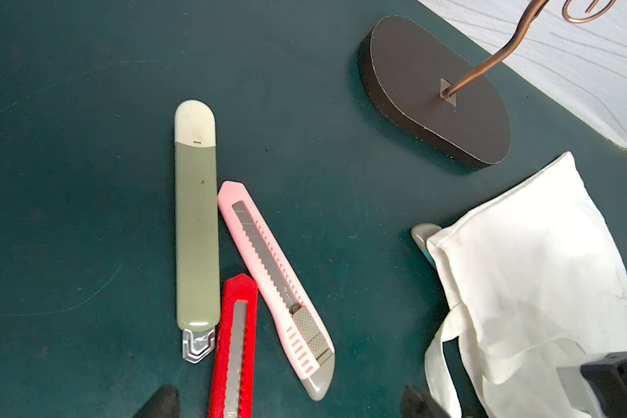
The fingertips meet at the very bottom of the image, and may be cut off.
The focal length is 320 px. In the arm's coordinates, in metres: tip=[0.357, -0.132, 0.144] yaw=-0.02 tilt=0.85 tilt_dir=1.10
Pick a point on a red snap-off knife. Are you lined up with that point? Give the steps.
Red snap-off knife: at (233, 379)
Going straight down, the gripper lands at: (200, 363)
Gap right in the image: about 0.019 m
Gap up in the image: about -0.010 m
Image right, in the arm's axes = (cos(yaw), sin(yaw)) = (cos(-0.02), sin(-0.02)) = (1.000, -0.020)
Image up, in the arm's axes = (-sin(yaw), cos(yaw)) = (0.020, 1.000)
Move = gap right * image right + gap up * image up = 0.019 * (1.000, -0.020) + (-0.010) * (0.020, 1.000) = (0.019, -0.010) m
Target = tip + move = (0.357, -0.132) + (0.019, -0.010) = (0.376, -0.142) m
Distance to move = sqrt(0.019^2 + (-0.010)^2) = 0.021 m
Lined up (within 0.02 m)? 0.021 >= 0.02, so no
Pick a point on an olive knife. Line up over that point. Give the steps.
Olive knife: at (197, 233)
Going straight down, the gripper lands at: (200, 363)
Gap right in the image: about -0.010 m
Gap up in the image: about 0.077 m
Image right, in the arm's axes = (cos(yaw), sin(yaw)) = (cos(-0.02), sin(-0.02)) = (1.000, -0.020)
Image up, in the arm's axes = (-sin(yaw), cos(yaw)) = (0.020, 1.000)
Move = gap right * image right + gap up * image up = -0.010 * (1.000, -0.020) + 0.077 * (0.020, 1.000) = (-0.008, 0.077) m
Target = tip + move = (0.357, -0.132) + (-0.008, 0.077) = (0.349, -0.055) m
Distance to move = sqrt((-0.008)^2 + 0.077^2) = 0.077 m
Already lined up (within 0.02 m)? 0.077 >= 0.02, so no
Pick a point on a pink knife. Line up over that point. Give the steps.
Pink knife: at (273, 273)
Going straight down, the gripper lands at: (200, 363)
Gap right in the image: about 0.046 m
Gap up in the image: about 0.055 m
Image right, in the arm's axes = (cos(yaw), sin(yaw)) = (cos(-0.02), sin(-0.02)) = (1.000, -0.020)
Image up, in the arm's axes = (-sin(yaw), cos(yaw)) = (0.020, 1.000)
Move = gap right * image right + gap up * image up = 0.046 * (1.000, -0.020) + 0.055 * (0.020, 1.000) = (0.047, 0.054) m
Target = tip + move = (0.357, -0.132) + (0.047, 0.054) = (0.404, -0.078) m
Distance to move = sqrt(0.047^2 + 0.054^2) = 0.072 m
Already lined up (within 0.02 m)? 0.072 >= 0.02, so no
